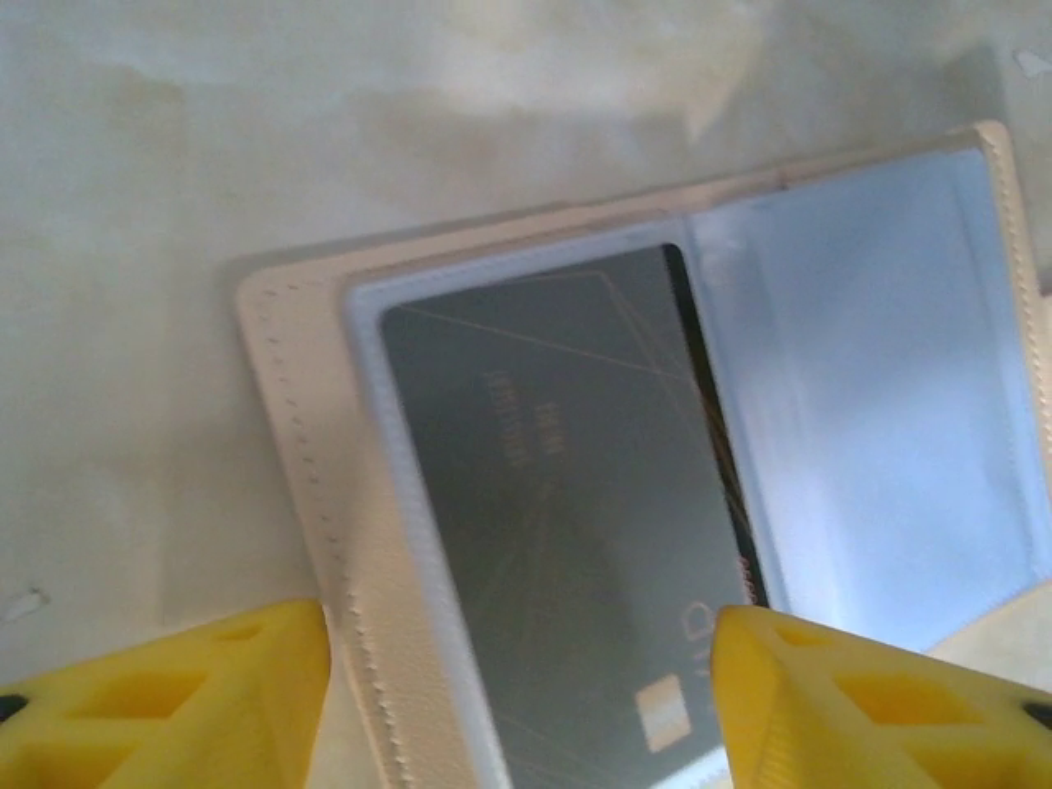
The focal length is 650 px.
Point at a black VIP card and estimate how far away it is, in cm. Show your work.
Pixel: (556, 393)
Edges: (450, 564), (739, 493)
Span in the image = √((739 − 450)² + (564 − 493)²) = 298 px
Physical span ≈ 5.3 cm
Distance from the camera = focal length × physical span ÷ span in the image = 650 × 5.3 ÷ 298 = 11.6 cm
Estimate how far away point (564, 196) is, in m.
0.114
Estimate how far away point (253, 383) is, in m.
0.097
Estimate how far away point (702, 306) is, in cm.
11.6
